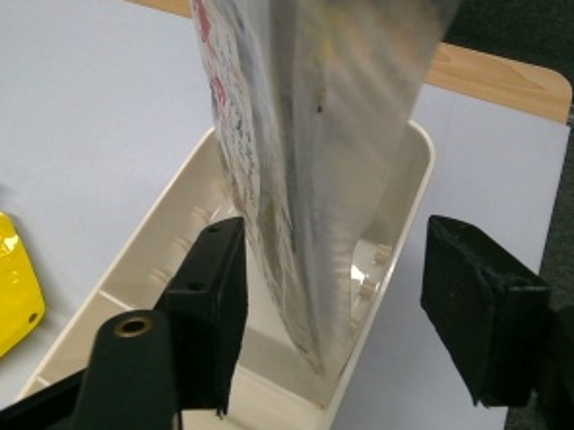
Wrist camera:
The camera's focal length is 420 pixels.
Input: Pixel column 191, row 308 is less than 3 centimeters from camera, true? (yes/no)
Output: No.
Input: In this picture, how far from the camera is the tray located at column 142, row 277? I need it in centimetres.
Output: It's about 25.9 centimeters away.
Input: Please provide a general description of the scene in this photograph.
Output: A clear plastic packet with printing on one side stands upright over a cream-coloured plastic container, between two black gripper fingers. The container rests on a pale surface with a light wood-coloured edge. Part of a shiny yellow object is visible at the left.
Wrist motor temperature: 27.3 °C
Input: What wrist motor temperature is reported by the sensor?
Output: 27.3 °C
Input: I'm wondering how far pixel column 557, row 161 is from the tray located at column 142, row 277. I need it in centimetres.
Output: Close to 30.6 centimeters.
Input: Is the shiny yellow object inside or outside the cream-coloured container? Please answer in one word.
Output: Outside.
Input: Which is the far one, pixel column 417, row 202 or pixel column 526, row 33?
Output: Probably pixel column 526, row 33.
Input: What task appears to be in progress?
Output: The gripper appears to be picking up a packet from a container or placing it there.
